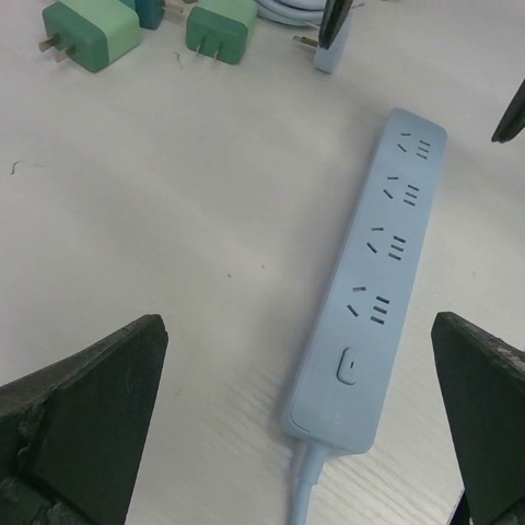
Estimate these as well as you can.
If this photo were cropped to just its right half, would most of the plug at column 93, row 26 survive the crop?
no

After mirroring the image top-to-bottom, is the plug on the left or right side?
left

